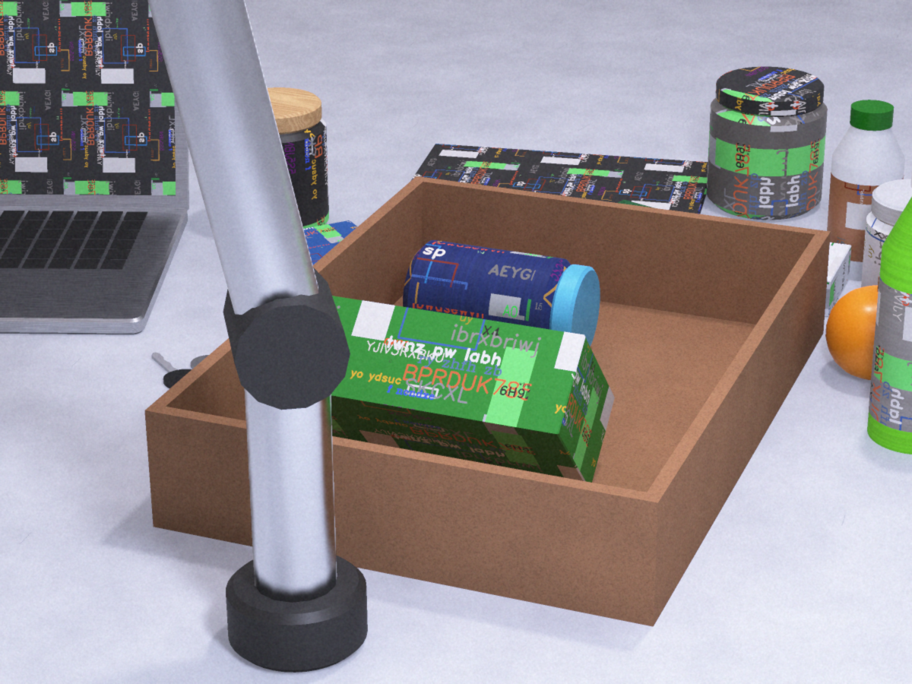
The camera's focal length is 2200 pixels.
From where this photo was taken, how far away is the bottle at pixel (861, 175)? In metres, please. 1.6 metres
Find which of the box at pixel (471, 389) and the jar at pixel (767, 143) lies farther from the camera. the jar
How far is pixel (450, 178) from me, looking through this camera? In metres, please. 1.8 metres
